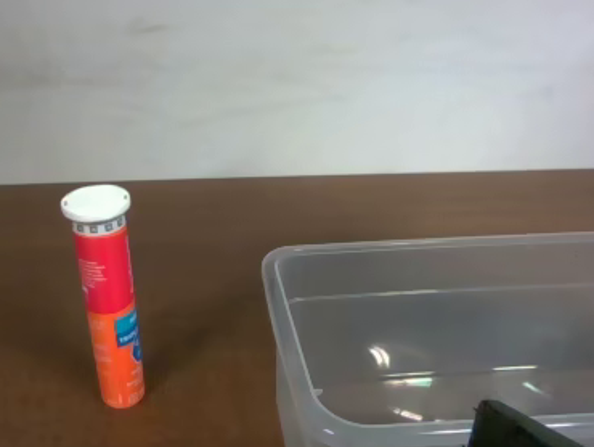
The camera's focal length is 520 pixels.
Could you say whether the container at x=429, y=325 or the white cap is closer to the end effector tips?
The white cap

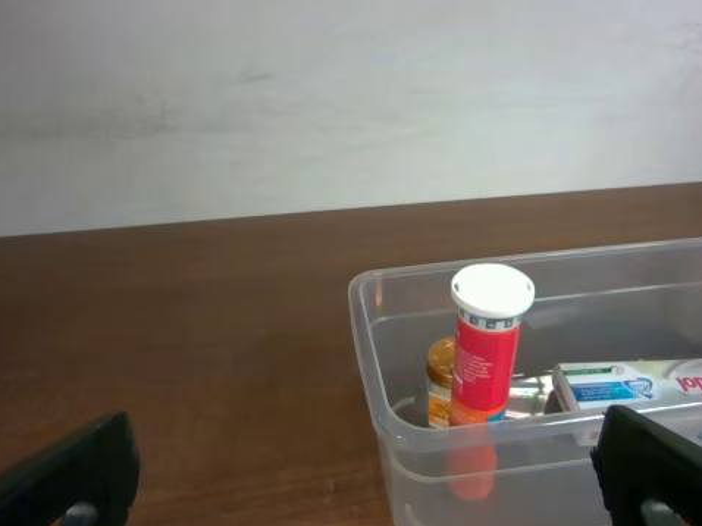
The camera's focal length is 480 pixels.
Could you say whether the container at x=632, y=300 or the white cap at x=492, y=288 is closer to the end effector tips?
The white cap

